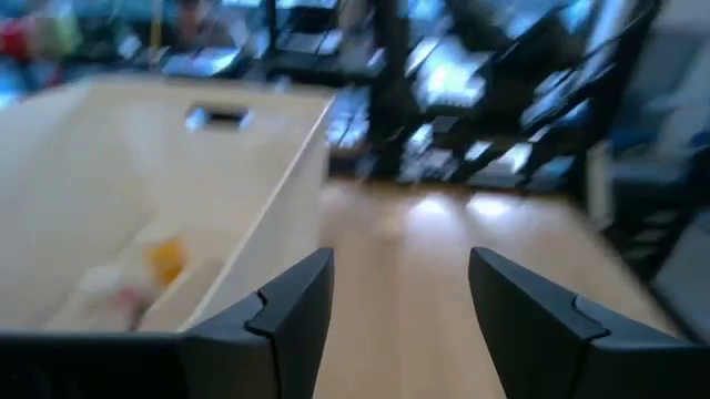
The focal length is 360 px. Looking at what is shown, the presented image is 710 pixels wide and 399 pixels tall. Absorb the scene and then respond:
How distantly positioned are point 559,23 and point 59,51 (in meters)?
2.295

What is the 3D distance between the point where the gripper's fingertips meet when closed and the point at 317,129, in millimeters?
261

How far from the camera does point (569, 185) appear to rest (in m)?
0.677

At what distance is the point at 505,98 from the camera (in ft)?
1.533

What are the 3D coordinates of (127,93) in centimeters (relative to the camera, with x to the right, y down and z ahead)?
(-28.6, -13.5, 43.9)

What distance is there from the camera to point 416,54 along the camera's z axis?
65.1 cm

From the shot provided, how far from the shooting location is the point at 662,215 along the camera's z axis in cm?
66.0

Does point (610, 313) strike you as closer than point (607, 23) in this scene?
Yes

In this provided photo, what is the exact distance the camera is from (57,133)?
0.379 metres

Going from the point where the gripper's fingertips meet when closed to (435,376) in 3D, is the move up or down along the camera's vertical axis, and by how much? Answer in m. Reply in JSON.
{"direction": "down", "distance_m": 0.154}

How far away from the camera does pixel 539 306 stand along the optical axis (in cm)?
6.8

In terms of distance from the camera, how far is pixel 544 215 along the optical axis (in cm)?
65.5

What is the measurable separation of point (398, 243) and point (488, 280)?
467 mm

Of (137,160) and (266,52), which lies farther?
(266,52)

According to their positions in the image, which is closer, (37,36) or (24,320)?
(24,320)

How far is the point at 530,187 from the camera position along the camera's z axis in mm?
716

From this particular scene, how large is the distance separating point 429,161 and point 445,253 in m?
0.238

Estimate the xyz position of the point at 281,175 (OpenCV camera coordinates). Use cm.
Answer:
(-10.4, -3.7, 48.8)

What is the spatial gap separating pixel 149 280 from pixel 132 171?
0.511ft

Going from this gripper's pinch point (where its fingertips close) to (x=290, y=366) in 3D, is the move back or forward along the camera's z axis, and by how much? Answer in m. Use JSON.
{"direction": "back", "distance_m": 0.041}

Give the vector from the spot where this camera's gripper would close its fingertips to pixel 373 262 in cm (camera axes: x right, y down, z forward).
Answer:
(1.1, 6.5, 40.1)

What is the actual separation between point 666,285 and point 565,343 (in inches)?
23.67

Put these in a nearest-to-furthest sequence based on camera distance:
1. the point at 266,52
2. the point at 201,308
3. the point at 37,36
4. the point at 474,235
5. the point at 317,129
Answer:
the point at 201,308
the point at 317,129
the point at 474,235
the point at 266,52
the point at 37,36

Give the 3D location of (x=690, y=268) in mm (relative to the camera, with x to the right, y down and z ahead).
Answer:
(499, 99, 533)

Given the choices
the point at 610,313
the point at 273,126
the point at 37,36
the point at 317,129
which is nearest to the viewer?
the point at 610,313

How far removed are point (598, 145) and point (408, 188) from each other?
1.119ft

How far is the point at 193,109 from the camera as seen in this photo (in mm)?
448
